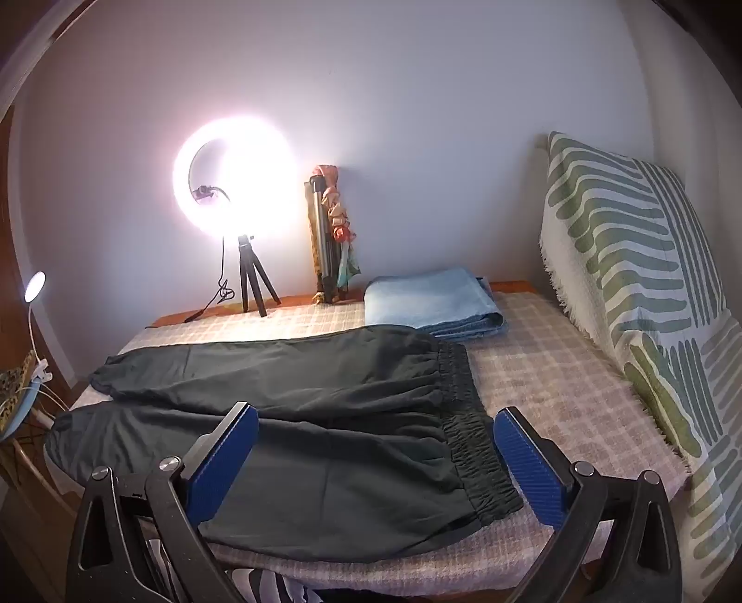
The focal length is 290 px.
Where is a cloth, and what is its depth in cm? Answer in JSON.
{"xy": [446, 304], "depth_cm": 53.3}
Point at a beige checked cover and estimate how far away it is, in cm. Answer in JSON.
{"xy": [545, 369], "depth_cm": 40.1}
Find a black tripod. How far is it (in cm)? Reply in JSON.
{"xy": [248, 260], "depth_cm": 62.3}
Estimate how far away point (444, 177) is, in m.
0.596
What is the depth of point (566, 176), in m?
0.478
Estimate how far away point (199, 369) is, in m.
0.479
